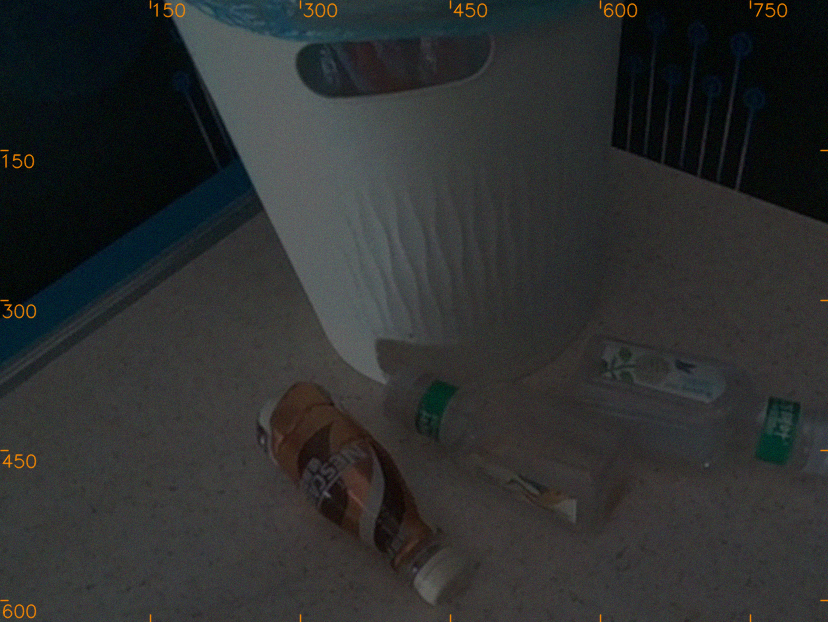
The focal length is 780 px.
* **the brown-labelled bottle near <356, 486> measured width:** 0.051m
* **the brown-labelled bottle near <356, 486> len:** 0.161m
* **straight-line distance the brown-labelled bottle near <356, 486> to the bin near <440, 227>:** 0.156m
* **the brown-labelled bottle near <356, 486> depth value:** 0.455m
